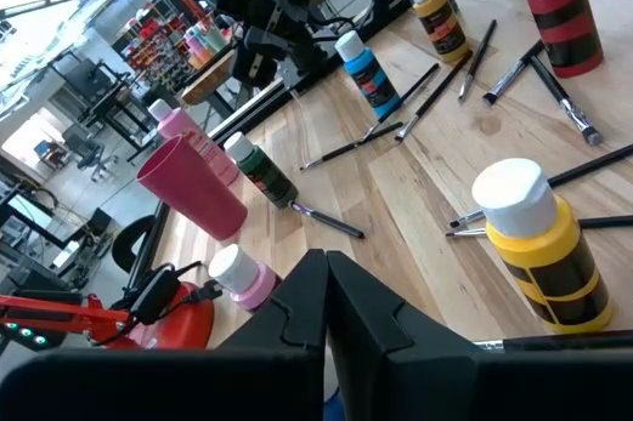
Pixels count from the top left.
If a person carried the white cap near (514, 198) to the pink paint bottle near (247, 277), would they be moving it farther from the camera or closer to the camera? farther
To open up space between the gripper and the white cap near (514, 198), which way should the gripper move sideways? left
to bring the pink paint bottle near (247, 277) to the white-capped blue bottle near (360, 62), closer to camera or farther from camera? farther
